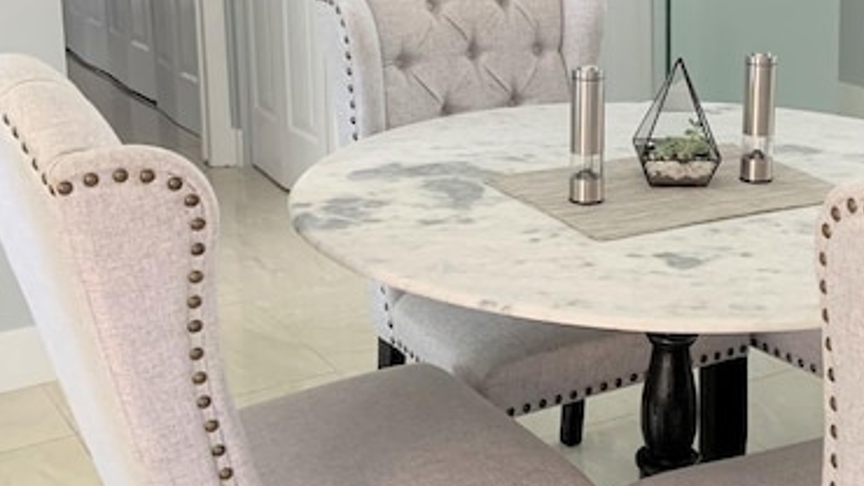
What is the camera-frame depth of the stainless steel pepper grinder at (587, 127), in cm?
223.2
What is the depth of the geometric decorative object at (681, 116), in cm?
228.5
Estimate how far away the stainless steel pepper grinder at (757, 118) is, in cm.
232.8
